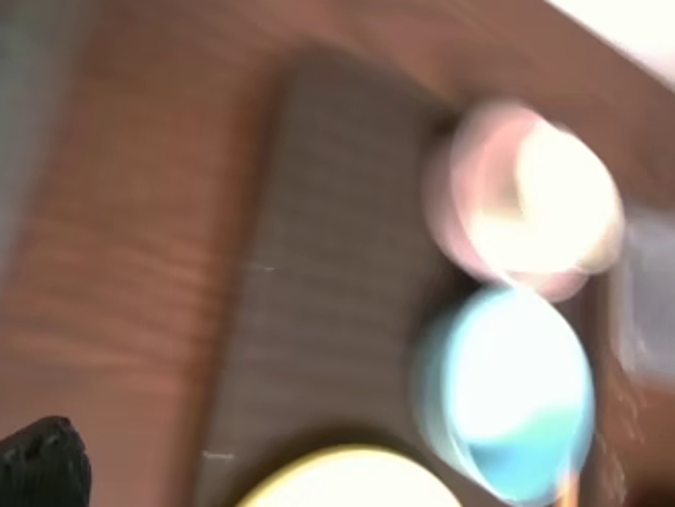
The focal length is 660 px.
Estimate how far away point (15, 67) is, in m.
0.29
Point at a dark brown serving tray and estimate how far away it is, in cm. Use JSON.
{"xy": [329, 258], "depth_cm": 37.4}
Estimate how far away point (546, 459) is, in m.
0.41
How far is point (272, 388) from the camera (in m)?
0.34
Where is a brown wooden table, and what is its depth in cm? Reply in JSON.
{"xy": [187, 13], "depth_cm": 34.9}
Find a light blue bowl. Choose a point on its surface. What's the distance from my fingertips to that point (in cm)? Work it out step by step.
Where the fingertips would meet: pixel (385, 448), depth: about 9.5 cm
Light blue bowl: pixel (507, 386), depth: about 42.9 cm
Ahead = object depth - fingertip depth = 42.9 - 9.5 = 33.4 cm
Right of the fingertips: about 7.6 cm
Down from the fingertips: about 7.7 cm
Straight-line distance = sqrt(ahead^2 + right^2 + down^2) = sqrt(33.4^2 + 7.6^2 + 7.7^2) = 35.1 cm
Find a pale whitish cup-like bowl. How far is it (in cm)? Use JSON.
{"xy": [530, 201], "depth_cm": 36.6}
